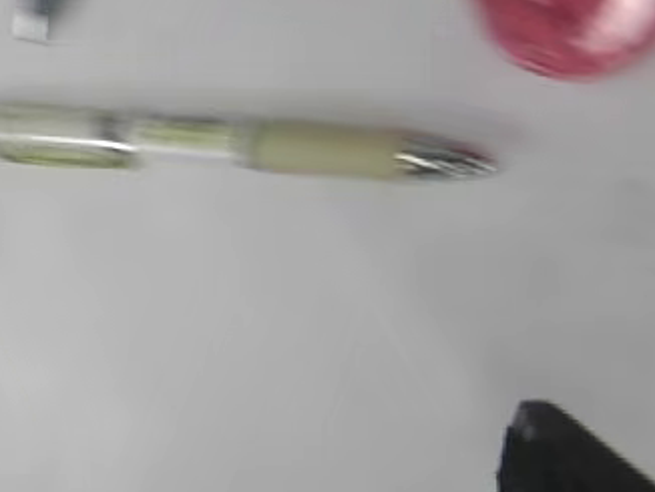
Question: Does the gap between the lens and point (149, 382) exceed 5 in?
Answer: Yes.

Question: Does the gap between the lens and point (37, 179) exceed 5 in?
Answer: Yes.

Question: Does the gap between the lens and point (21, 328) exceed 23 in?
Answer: No.

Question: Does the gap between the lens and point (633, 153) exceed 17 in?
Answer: No.

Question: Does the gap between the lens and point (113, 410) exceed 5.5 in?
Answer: Yes.

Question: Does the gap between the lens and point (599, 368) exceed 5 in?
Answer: Yes.

